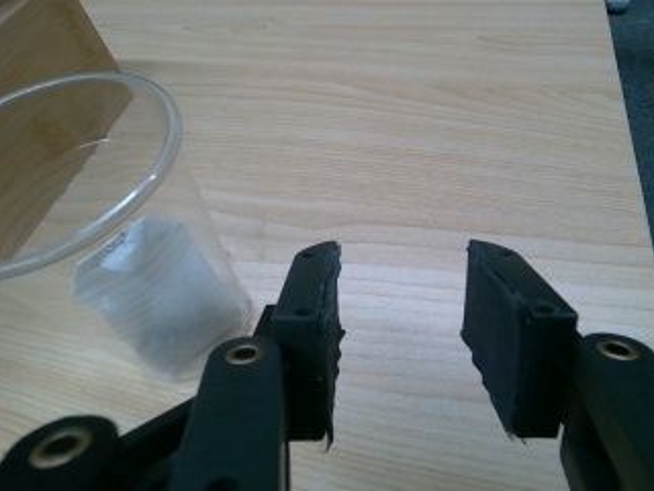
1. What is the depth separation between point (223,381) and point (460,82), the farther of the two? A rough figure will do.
The front-to-back separation from point (223,381) back to point (460,82) is 194 millimetres.
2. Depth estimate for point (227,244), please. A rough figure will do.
The scene depth at point (227,244) is 213 millimetres.
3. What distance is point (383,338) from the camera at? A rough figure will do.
The range from the camera to point (383,338) is 173 millimetres.
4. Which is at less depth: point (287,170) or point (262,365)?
Looking at point (287,170) and point (262,365), what sits nearer the lens is point (262,365).
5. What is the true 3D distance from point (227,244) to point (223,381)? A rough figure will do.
Measured in 3D, the distance from point (227,244) to point (223,381) is 154 millimetres.
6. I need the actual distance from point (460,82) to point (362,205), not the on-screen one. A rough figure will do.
Going straight from point (460,82) to point (362,205) covers 108 millimetres.
